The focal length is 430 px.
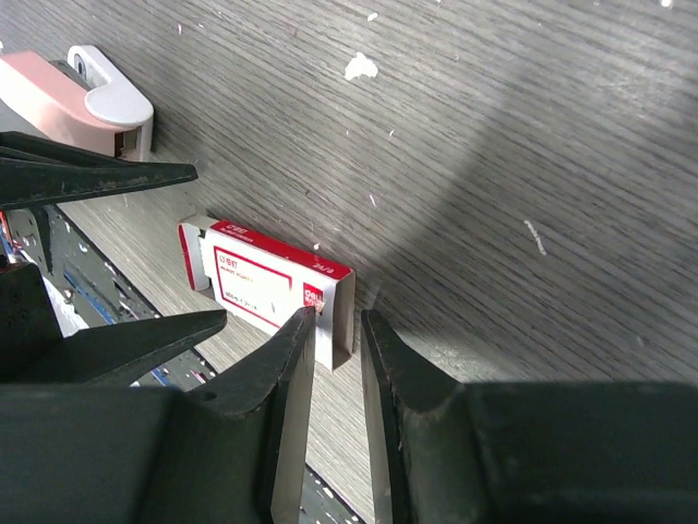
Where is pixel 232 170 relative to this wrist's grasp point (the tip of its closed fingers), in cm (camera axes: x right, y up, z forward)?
(-4.2, 5.6, 2.1)

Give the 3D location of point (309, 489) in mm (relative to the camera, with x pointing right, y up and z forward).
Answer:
(-19, -123, 236)

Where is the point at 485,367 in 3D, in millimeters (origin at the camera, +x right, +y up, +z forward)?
(44, -31, 130)

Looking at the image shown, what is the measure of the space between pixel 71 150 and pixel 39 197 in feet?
0.139

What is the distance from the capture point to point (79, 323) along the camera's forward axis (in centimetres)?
38.8

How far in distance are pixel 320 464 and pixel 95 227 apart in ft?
0.694

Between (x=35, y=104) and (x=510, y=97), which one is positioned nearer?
(x=510, y=97)

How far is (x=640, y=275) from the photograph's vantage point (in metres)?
0.094

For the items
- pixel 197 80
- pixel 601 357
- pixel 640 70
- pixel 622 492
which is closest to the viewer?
pixel 622 492

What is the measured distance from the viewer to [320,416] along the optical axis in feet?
0.657

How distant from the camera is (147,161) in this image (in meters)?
0.199

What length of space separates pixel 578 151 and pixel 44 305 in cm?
21.3

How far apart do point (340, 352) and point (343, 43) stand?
103 millimetres

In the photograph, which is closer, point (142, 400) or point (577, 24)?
point (142, 400)

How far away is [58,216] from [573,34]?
35.3 centimetres

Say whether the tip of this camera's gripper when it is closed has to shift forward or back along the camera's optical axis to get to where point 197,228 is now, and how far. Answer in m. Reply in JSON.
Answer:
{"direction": "forward", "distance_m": 0.029}

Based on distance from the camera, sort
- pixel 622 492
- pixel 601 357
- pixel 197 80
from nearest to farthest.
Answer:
pixel 622 492
pixel 601 357
pixel 197 80

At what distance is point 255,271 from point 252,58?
0.245 feet

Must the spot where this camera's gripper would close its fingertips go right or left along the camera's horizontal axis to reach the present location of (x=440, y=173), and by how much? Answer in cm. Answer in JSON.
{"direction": "right", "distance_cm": 2.8}

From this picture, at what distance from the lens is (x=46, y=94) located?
0.168 m

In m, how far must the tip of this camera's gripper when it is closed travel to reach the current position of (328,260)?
0.021

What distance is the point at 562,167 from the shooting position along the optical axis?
96 mm

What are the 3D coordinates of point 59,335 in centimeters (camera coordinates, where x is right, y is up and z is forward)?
(-13.2, -3.2, 19.7)

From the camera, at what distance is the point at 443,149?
4.40 inches

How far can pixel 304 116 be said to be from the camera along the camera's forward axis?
0.448 feet

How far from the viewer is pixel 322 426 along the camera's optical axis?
20.2cm

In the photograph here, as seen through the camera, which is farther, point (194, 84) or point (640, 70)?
point (194, 84)
